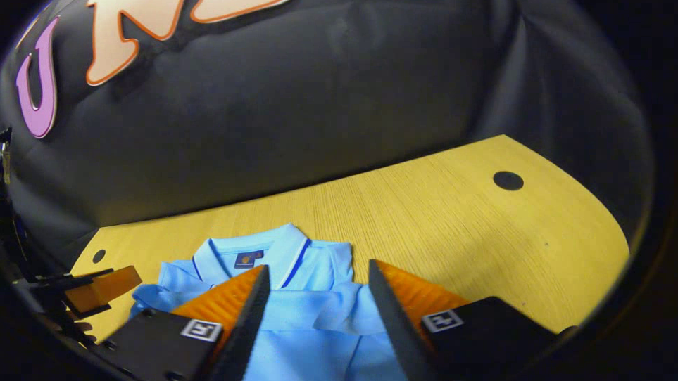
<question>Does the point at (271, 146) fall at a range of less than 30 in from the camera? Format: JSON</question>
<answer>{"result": true}</answer>
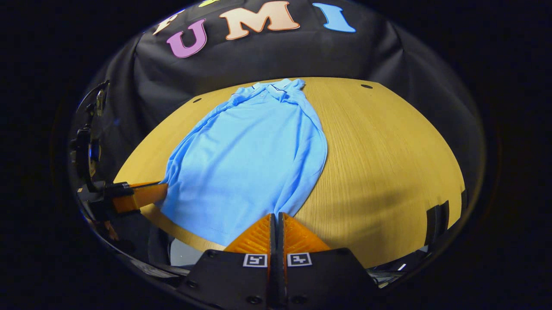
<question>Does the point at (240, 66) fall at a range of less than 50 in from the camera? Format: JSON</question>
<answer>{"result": true}</answer>
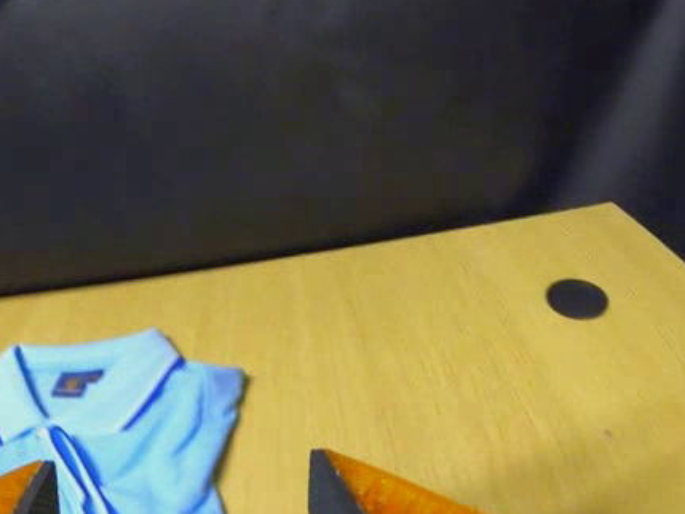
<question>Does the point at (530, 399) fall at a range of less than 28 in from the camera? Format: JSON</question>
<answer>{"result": true}</answer>
